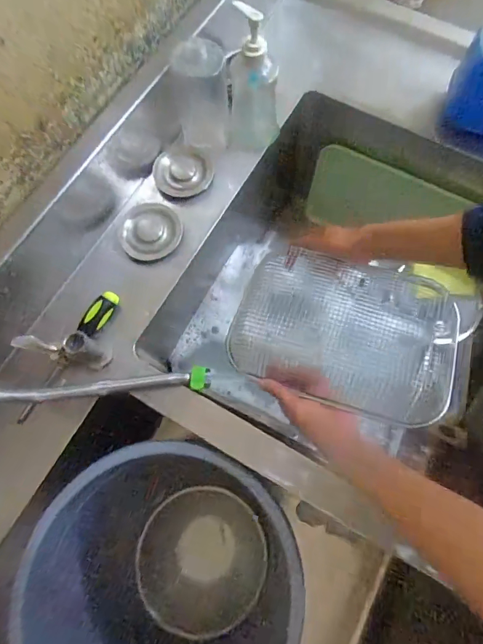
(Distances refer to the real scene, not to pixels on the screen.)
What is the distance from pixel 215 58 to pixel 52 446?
57.0 centimetres

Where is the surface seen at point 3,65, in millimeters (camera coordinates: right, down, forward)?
(-221, -241, 364)

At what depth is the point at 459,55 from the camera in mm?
597

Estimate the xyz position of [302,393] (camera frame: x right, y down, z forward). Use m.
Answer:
(0.077, 0.089, 0.497)

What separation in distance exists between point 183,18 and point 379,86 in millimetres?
340

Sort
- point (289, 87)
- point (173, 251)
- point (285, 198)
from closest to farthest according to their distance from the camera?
point (173, 251), point (289, 87), point (285, 198)

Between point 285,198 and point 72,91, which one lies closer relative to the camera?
point 72,91

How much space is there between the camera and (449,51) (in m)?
0.60

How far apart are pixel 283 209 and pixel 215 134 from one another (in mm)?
264

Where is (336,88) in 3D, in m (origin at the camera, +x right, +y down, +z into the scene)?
(0.169, -0.417, 0.665)

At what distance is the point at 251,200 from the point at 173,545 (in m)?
0.66

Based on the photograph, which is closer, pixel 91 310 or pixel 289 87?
pixel 91 310

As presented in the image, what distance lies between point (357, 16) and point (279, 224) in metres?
0.41

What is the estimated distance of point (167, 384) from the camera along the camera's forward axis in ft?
1.59

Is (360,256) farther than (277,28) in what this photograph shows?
No

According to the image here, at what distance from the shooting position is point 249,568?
0.67m

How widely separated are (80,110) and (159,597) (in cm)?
68.8

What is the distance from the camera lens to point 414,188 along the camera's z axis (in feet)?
2.17

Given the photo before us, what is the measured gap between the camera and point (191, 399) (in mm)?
484

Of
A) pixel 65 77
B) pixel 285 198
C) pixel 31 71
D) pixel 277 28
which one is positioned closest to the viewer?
pixel 31 71

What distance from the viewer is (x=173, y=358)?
67.8 cm

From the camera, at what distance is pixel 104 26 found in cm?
44.4

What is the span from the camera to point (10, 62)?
0.37 metres
